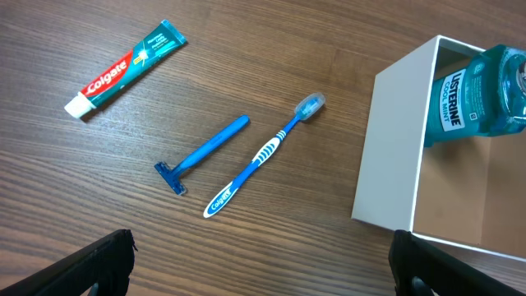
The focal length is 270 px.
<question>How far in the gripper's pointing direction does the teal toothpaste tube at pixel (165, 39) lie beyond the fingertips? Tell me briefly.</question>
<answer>It's 24.8 cm.</answer>
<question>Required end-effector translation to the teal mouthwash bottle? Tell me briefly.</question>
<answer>It needs 17.0 cm right, 1.3 cm up and 13.3 cm forward.</answer>
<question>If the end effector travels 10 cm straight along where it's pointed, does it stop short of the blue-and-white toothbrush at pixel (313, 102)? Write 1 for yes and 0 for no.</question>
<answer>1</answer>
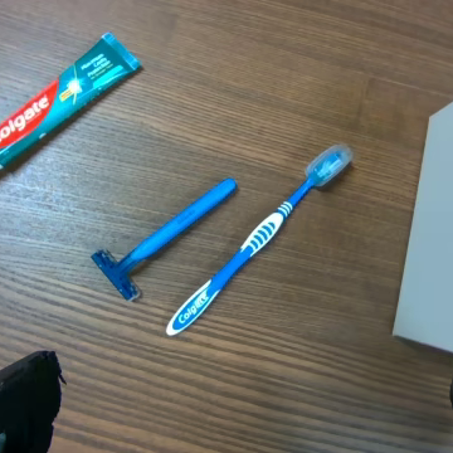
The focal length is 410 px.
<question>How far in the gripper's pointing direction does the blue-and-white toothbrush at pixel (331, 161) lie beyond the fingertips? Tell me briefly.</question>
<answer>It's 22.3 cm.</answer>
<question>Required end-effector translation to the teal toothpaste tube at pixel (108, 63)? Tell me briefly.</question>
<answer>It needs 10.9 cm left, 4.9 cm up and 24.8 cm forward.</answer>
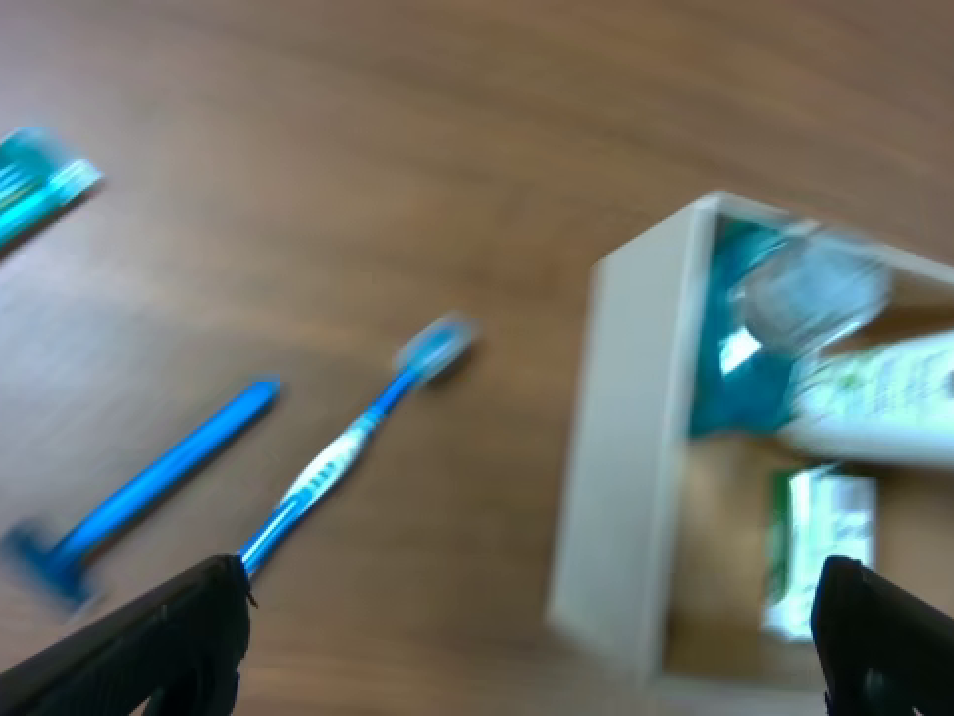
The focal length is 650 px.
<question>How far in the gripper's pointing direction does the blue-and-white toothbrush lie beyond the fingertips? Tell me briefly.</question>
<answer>It's 19.5 cm.</answer>
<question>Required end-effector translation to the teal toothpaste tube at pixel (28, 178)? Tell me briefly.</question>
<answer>It needs 20.7 cm left, 2.4 cm up and 19.5 cm forward.</answer>
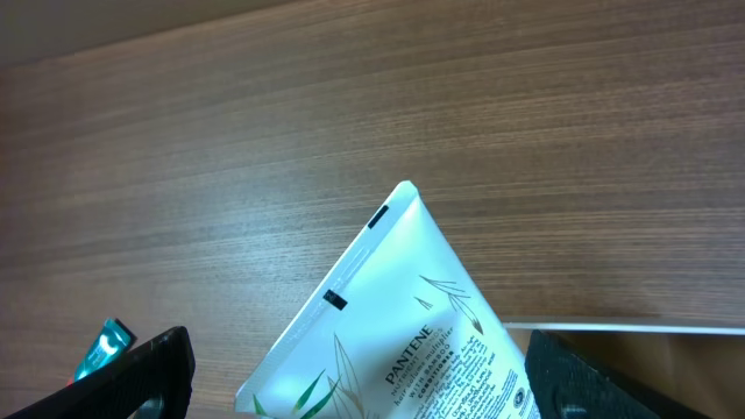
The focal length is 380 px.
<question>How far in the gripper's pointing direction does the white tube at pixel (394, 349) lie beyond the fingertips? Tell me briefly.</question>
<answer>It's 1.6 cm.</answer>
